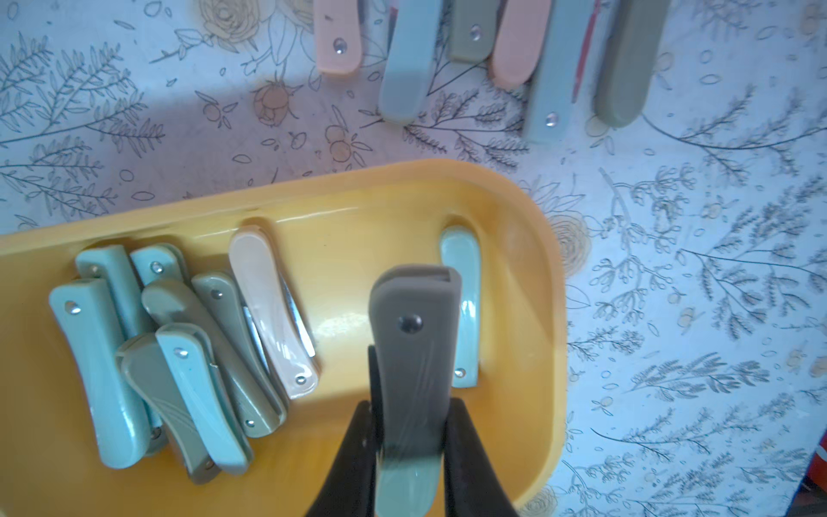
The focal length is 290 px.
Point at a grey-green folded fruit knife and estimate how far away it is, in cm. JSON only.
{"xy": [414, 358], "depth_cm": 7.7}
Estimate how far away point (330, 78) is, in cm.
14.2
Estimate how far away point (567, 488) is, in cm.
23.0
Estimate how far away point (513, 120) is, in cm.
15.3
